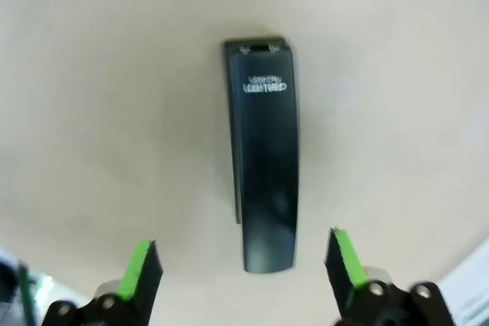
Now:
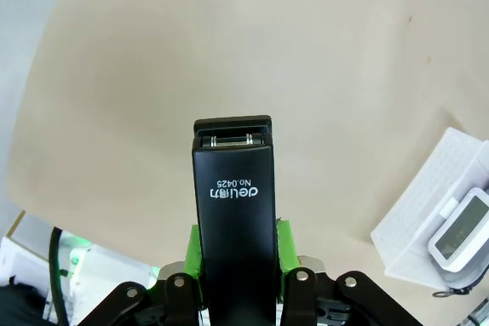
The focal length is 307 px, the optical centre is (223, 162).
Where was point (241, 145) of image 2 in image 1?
moved
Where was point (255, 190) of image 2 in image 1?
moved
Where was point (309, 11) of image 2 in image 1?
[428, 27]
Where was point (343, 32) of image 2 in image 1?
[462, 70]
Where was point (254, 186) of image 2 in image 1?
moved
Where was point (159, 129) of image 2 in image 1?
[159, 173]
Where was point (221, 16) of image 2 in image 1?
[292, 4]
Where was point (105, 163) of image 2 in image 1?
[76, 204]
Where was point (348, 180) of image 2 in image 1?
[405, 260]
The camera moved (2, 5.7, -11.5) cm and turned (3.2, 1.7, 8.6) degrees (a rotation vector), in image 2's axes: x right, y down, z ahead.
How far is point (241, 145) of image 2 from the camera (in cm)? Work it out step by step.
Same point in image 1: it moved, so can't triangulate
Estimated depth: about 10.6 cm
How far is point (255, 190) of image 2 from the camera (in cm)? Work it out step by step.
Same point in image 1: it moved, so can't triangulate
Estimated depth: about 10.6 cm
